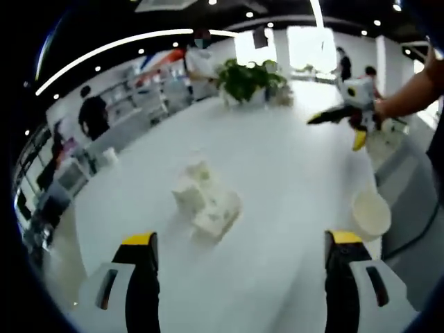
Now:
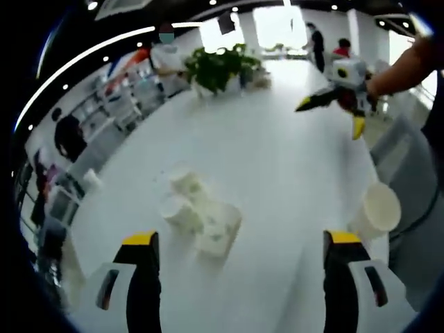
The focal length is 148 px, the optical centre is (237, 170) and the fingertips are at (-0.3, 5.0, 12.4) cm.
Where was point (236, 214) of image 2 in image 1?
[237, 202]
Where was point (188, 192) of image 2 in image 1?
[198, 178]
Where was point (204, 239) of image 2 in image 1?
[203, 217]
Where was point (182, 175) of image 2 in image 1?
[196, 163]
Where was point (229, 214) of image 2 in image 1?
[230, 201]
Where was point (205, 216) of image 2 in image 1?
[208, 197]
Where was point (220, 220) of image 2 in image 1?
[221, 204]
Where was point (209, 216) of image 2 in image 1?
[211, 198]
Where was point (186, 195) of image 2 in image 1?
[196, 180]
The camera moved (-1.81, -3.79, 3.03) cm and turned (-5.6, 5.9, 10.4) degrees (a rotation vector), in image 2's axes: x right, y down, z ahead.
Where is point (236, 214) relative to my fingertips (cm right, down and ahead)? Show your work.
In image 1: (237, 202)
Lens distortion: small
Corrected for the turn = (237, 202) rotated by (5.6, -5.9, -10.4) degrees = (226, 188)
Disparity in y = 188 - 214 = -26 px
Pixels from centre = 188 - 170 = 18 px
Depth = (focal length * move down - pixels from centre * move ahead) / disparity = (148 * (-3.79) - 18 * 3.03) / (-26) = (-560.92 - 54.54) / (-26) = -615.46 / (-26) = 23.7 cm
Right of the camera ~ -0.1 cm
Down from the camera ~ 7.2 cm
From the fingertips = (right, down, depth) - fingertips = (-0.1, 7.2, 23.7) - (-0.3, 5.0, 12.4) = (0.2, 2.2, 11.3) cm
Between the fingers? no
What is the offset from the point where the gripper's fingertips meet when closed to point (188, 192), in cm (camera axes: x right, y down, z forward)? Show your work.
In image 1: (198, 178)
Lens distortion: small
Corrected for the turn = (198, 178) rotated by (5.6, -5.9, -10.4) degrees = (182, 172)
Disparity in y = 172 - 192 = -20 px
Pixels from centre = 172 - 170 = 2 px
Depth = (focal length * move down - pixels from centre * move ahead) / disparity = (148 * (-3.79) - 2 * 3.03) / (-20) = (-560.92 - 6.06) / (-20) = -566.98 / (-20) = 28.3 cm
Right of the camera ~ -9.8 cm
Down from the camera ~ 4.4 cm
From the fingertips = (right, down, depth) - fingertips = (-9.8, 4.4, 28.3) - (-0.3, 5.0, 12.4) = (-9.5, -0.6, 15.9) cm
Between the fingers? no
